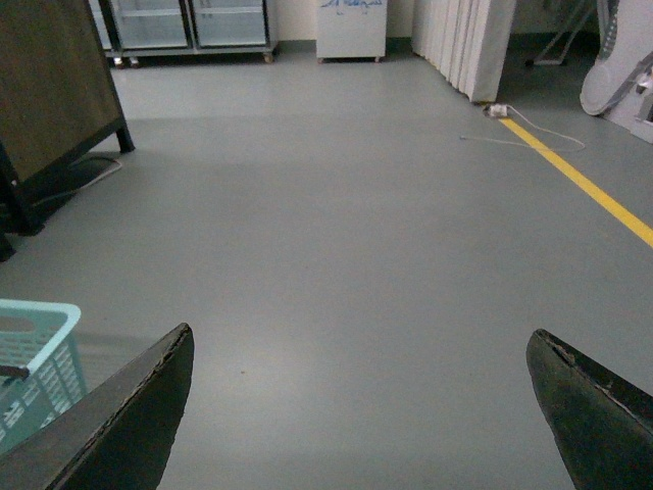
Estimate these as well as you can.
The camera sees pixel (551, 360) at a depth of 9.0 cm.
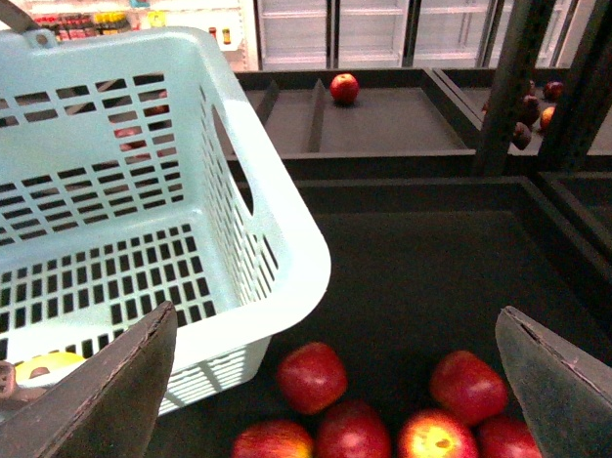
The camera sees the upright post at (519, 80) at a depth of 69.7 cm.
